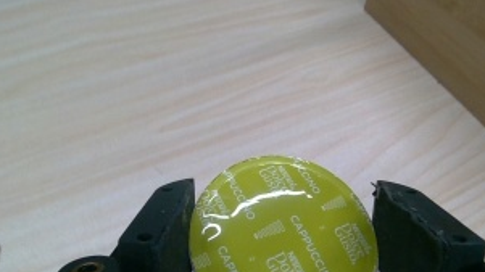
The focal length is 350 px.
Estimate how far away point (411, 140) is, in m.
0.193
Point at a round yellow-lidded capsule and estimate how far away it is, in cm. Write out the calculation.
Pixel: (282, 242)
Endpoints: (190, 247), (376, 247)
Size in pixels = 376 - 190 = 186 px
True size ≈ 4.5 cm
Distance = focal length * true size / size in pixels = 350 * 4.5 / 186 = 8.5 cm
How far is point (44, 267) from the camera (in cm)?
15.2
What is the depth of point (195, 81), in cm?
21.5
